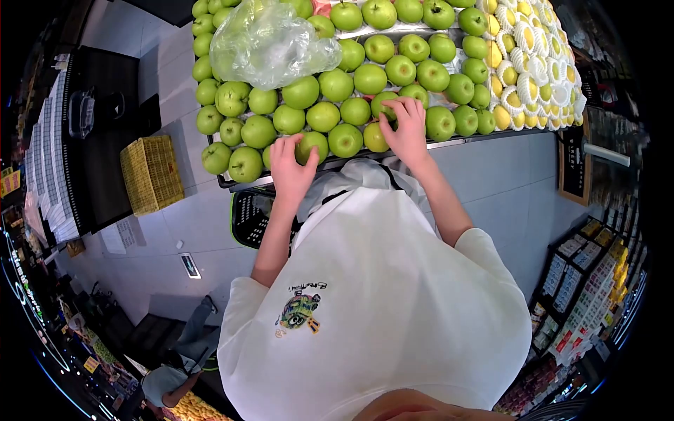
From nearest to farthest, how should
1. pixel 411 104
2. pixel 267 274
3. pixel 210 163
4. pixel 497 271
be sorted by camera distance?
pixel 497 271
pixel 411 104
pixel 267 274
pixel 210 163

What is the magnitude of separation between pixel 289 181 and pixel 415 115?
0.274 metres

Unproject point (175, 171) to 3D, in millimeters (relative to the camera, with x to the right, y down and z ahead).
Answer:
(-1250, -222, 1458)

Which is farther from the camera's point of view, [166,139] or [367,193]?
[166,139]

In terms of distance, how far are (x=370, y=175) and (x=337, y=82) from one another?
0.222 m

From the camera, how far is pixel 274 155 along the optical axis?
1.359 ft

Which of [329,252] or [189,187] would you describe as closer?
[329,252]

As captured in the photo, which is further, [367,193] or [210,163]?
[210,163]

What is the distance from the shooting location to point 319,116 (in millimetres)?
455

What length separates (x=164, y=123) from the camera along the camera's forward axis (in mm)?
1361

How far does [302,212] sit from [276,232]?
0.422 feet

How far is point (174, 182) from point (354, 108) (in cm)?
165.0

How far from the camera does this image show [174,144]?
1451 millimetres

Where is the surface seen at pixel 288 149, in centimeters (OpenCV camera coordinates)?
(-7.3, -9.3, 40.3)

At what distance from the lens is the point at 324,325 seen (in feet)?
0.697

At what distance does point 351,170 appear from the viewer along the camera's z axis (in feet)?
1.786

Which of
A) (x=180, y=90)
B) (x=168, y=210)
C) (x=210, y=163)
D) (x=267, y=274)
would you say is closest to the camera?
(x=267, y=274)

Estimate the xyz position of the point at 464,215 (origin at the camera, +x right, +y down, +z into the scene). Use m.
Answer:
(0.292, 0.036, 0.386)

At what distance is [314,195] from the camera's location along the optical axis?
54.6 centimetres

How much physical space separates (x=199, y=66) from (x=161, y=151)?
1.324 metres

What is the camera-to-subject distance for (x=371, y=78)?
409 mm

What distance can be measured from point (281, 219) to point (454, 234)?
35.6 centimetres

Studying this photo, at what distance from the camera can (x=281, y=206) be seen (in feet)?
1.377
